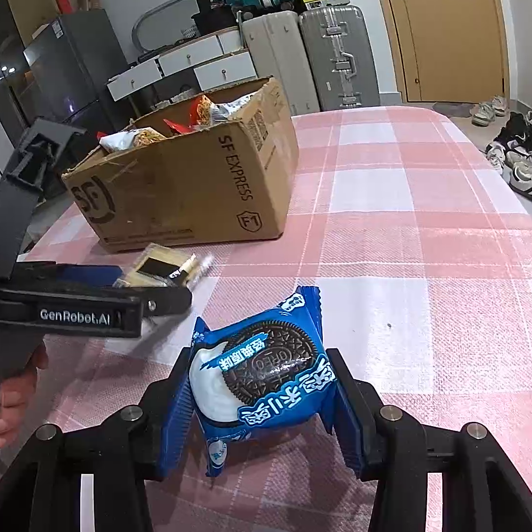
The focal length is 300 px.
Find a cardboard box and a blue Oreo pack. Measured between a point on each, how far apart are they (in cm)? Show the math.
Cardboard box: at (220, 183), depth ~ 19.7 cm
Blue Oreo pack: at (260, 373), depth ~ 10.2 cm
Offset across the image ~ 10.3 cm
Depth offset = 19.7 - 10.2 = 9.5 cm
Total distance = sqrt(offset across the image**2 + depth offset**2) = sqrt(10.3**2 + 9.5**2) = 14.0 cm
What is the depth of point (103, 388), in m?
0.177
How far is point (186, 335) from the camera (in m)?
0.191
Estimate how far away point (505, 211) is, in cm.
18.3
